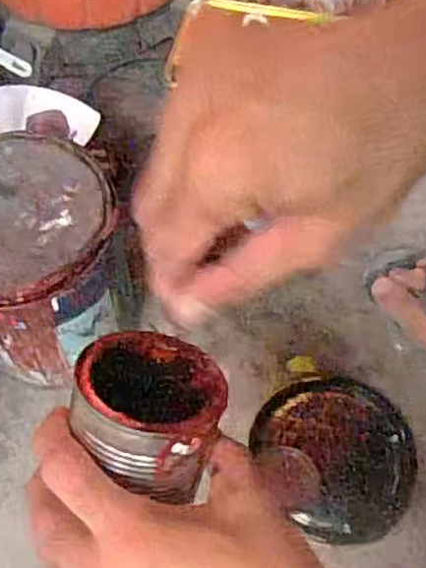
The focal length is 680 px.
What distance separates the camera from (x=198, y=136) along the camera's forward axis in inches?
9.13

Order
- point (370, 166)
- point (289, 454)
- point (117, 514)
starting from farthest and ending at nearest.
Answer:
point (289, 454) > point (117, 514) > point (370, 166)

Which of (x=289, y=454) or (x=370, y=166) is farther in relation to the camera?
(x=289, y=454)

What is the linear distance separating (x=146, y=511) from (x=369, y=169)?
16.7 centimetres

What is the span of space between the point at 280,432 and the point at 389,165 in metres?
0.444

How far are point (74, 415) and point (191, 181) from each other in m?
0.140

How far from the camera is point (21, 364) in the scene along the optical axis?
23.40 inches

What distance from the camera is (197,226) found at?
0.812 ft

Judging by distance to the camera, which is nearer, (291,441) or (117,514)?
(117,514)

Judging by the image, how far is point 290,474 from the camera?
627 mm

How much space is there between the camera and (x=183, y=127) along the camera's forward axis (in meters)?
0.234

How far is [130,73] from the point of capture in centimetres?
83.9

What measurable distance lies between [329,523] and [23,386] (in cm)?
31.0

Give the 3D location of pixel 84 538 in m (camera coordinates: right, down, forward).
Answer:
(-0.056, 0.110, 0.290)

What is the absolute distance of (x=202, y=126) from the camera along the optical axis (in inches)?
9.11

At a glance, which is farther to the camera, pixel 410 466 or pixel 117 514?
pixel 410 466

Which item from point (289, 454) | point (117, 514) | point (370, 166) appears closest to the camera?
point (370, 166)

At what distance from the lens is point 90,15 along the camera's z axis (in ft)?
2.504

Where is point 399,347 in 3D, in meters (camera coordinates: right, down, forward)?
(0.179, 0.061, 0.687)

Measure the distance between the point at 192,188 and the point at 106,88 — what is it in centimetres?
64.8

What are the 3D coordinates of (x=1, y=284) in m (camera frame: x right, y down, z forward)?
(-0.157, 0.000, 0.489)

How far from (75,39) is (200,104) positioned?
62.7cm

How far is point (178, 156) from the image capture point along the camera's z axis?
0.237m
